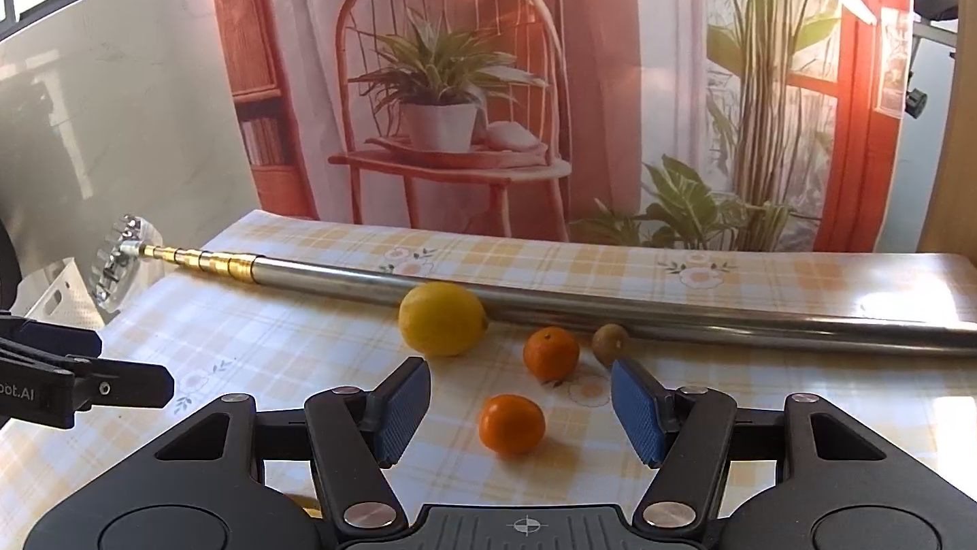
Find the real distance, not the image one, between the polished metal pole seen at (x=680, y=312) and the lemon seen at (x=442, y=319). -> 168 millimetres
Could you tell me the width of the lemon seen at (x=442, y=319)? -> 64 millimetres
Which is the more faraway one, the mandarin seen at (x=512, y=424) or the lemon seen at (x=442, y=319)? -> The lemon
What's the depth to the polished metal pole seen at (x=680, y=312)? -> 349 millimetres
